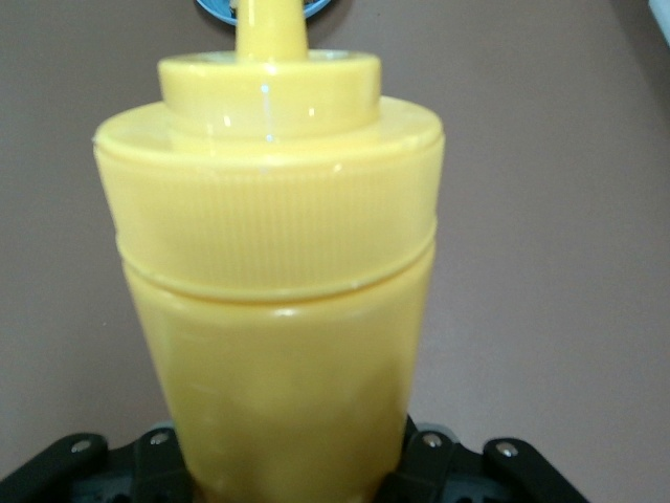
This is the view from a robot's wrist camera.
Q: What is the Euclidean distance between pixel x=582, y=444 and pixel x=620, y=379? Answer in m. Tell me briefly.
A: Taking depth into account, pixel x=582, y=444 and pixel x=620, y=379 are 0.063 meters apart.
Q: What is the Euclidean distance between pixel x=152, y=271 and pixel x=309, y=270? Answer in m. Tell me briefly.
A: Taking depth into account, pixel x=152, y=271 and pixel x=309, y=270 are 0.031 meters apart.
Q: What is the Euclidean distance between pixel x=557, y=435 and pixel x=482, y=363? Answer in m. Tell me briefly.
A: Taking depth into account, pixel x=557, y=435 and pixel x=482, y=363 are 0.080 meters apart.
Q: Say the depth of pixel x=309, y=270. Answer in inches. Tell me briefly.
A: Pixel x=309, y=270 has a depth from the camera of 3.2 inches.
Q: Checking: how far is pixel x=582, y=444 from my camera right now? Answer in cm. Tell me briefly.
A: In camera coordinates, pixel x=582, y=444 has a depth of 32.5 centimeters.
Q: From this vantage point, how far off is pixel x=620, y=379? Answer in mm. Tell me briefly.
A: From the lens, pixel x=620, y=379 is about 336 millimeters away.
